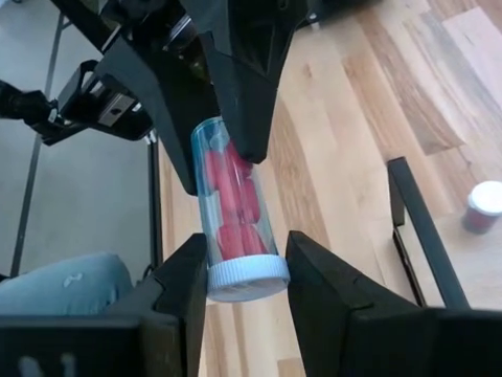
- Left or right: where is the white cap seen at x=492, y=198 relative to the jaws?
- right
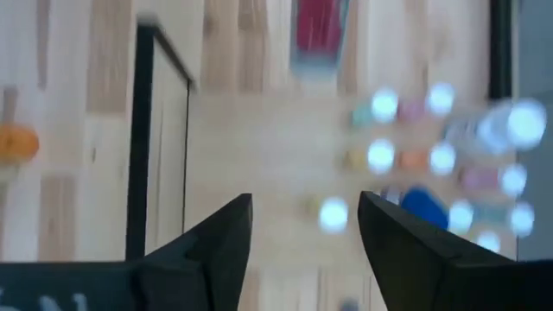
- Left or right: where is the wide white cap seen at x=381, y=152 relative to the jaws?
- right
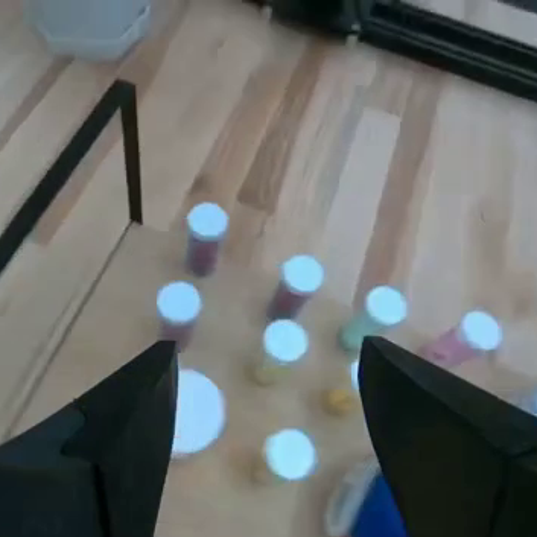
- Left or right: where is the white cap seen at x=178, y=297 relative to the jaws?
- left
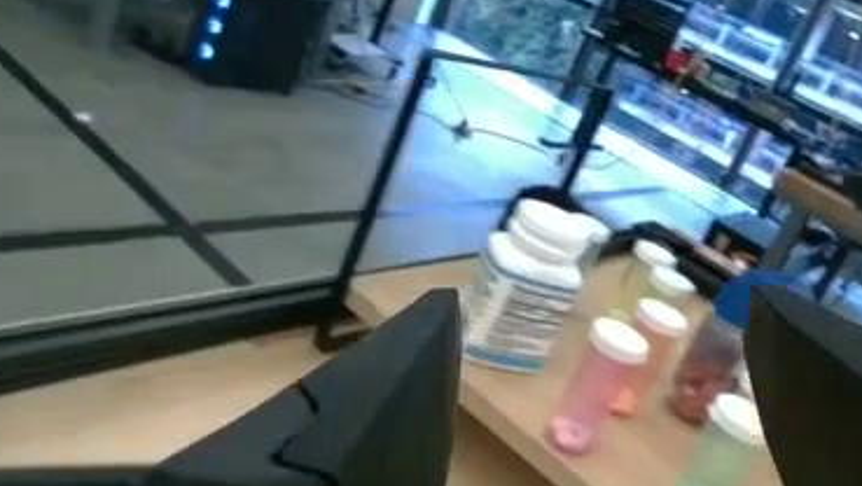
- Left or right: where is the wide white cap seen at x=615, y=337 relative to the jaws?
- right
